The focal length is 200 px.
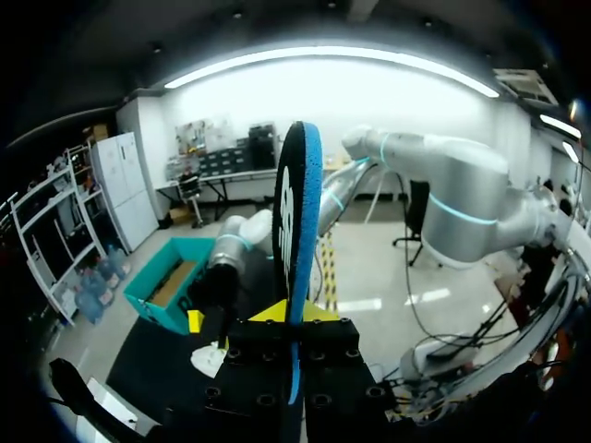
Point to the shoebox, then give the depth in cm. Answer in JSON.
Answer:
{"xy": [166, 285], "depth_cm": 73.8}

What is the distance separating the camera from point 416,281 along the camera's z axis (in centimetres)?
157.6

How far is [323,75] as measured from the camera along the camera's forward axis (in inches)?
90.76

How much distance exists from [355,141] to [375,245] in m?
1.904

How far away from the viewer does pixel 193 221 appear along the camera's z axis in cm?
308.2

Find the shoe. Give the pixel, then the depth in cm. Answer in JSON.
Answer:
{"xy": [211, 358], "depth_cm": 40.1}

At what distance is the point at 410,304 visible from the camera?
136.8cm

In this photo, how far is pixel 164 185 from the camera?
2925 mm

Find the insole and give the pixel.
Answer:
[298, 222]

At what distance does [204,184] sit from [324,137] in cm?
212.5

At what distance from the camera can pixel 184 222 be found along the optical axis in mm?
3104

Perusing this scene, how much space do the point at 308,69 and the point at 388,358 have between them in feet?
11.739

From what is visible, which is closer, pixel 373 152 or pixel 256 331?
pixel 256 331

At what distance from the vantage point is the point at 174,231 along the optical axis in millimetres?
2861

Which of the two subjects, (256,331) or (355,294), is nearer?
(256,331)

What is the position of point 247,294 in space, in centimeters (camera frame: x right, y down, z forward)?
(-18.7, 26.4, 70.9)

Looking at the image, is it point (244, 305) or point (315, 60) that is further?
point (315, 60)

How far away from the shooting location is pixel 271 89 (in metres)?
2.465

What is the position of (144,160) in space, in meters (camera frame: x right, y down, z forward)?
(-2.623, -1.151, 2.472)

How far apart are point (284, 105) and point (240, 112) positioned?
0.723m
